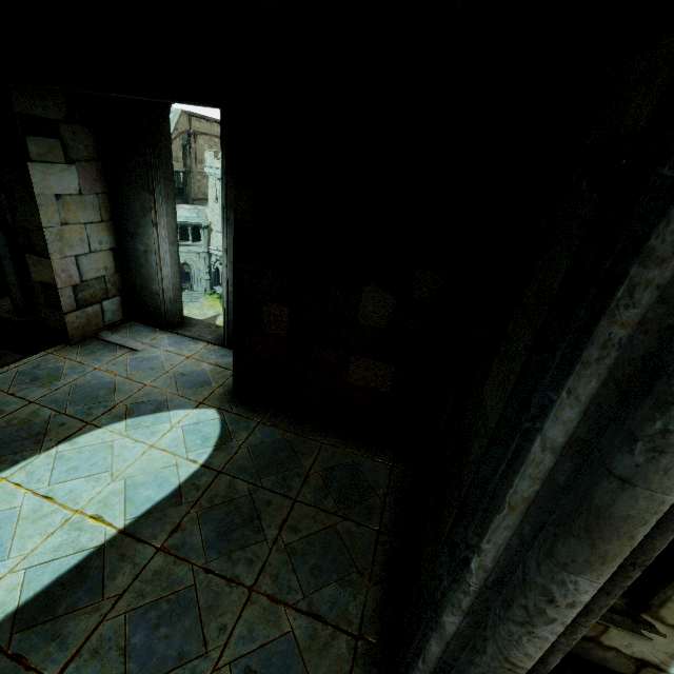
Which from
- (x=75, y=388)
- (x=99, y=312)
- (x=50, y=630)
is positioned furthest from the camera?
(x=99, y=312)

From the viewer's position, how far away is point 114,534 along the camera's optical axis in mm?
3123

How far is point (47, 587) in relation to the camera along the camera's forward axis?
2699 mm

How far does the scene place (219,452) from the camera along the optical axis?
414 cm

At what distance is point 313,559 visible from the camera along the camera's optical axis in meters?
3.17

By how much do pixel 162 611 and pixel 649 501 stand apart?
3332mm

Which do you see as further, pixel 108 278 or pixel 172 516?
pixel 108 278

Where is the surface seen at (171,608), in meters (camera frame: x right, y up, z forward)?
(-1.32, -2.16, 2.69)

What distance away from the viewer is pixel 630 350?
78cm

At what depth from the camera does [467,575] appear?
122cm

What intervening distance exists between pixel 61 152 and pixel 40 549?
200 inches

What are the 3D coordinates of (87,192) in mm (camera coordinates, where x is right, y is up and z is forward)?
(-3938, 2289, 5328)

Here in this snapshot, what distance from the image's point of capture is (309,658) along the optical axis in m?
2.53

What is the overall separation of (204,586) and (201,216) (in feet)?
143

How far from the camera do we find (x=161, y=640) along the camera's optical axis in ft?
8.21

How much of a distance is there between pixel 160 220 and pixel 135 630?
5505mm

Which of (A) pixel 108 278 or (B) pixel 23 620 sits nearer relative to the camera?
(B) pixel 23 620

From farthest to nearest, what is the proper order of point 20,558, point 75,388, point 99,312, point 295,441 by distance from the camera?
1. point 99,312
2. point 75,388
3. point 295,441
4. point 20,558

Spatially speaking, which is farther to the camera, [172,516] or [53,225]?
[53,225]

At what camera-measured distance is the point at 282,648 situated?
101 inches

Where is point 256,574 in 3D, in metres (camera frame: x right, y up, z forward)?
(-0.71, -2.11, 2.99)

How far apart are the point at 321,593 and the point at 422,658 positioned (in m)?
1.70

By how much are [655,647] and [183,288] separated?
1881 inches
